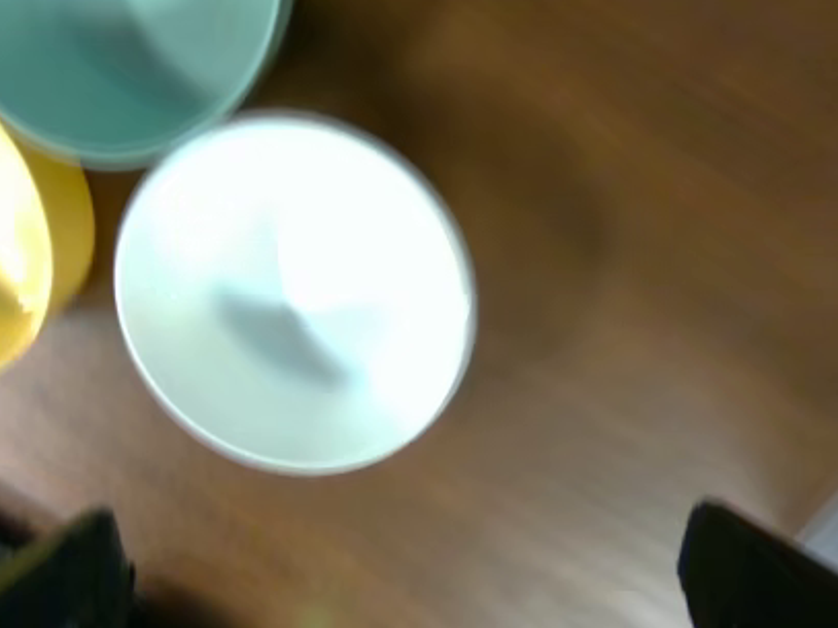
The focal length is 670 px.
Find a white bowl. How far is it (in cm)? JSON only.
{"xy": [293, 283], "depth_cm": 27.4}
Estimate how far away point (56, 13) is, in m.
0.259
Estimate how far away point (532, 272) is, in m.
0.265
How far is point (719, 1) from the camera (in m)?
0.228
